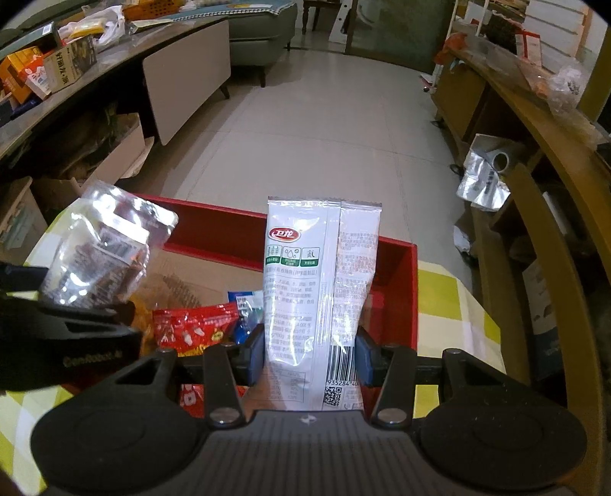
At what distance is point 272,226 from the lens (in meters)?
0.147

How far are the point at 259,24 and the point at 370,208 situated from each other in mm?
1221

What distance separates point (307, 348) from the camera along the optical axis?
0.126 m

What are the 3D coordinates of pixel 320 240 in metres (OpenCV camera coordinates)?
(0.006, -0.012, 0.142)

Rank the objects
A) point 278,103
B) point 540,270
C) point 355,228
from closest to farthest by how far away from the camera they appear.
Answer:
point 355,228
point 540,270
point 278,103

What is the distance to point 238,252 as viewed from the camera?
0.879 feet

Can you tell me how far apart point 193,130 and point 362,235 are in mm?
998

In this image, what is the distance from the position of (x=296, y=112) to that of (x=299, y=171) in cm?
39.8

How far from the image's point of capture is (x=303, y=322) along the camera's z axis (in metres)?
0.130

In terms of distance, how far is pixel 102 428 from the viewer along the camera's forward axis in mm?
40

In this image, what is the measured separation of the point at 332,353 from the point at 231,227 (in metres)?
0.159

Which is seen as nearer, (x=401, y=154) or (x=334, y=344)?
(x=334, y=344)

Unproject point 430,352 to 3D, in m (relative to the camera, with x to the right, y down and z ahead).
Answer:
(0.113, 0.083, 0.238)

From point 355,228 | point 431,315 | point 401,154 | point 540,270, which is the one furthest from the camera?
point 401,154

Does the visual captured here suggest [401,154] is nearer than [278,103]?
Yes

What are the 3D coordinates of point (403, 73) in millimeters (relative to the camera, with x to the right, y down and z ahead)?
(664, -1338, 1578)

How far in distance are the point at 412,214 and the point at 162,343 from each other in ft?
2.270

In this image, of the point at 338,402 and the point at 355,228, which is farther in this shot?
the point at 355,228

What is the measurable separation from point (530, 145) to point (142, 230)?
3.125 ft

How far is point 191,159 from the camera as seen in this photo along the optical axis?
2.607ft

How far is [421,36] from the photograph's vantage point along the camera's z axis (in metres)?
1.490

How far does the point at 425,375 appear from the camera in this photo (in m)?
0.082

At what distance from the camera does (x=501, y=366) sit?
0.267m
